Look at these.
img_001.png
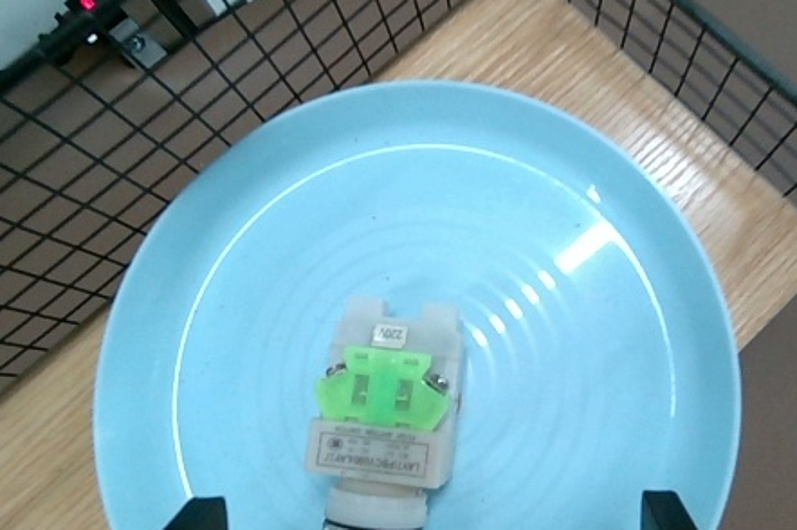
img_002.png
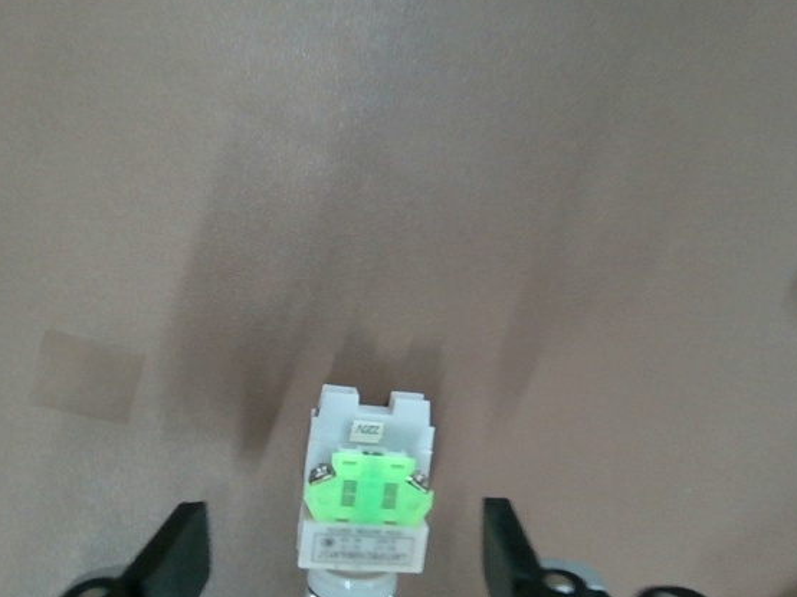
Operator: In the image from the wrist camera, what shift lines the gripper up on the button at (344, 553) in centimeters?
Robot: 0.1 left, 0.7 down
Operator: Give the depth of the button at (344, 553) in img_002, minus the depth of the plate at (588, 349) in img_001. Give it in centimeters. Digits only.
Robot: -5.8
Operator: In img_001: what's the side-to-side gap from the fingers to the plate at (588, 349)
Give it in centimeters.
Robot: 4.3 right
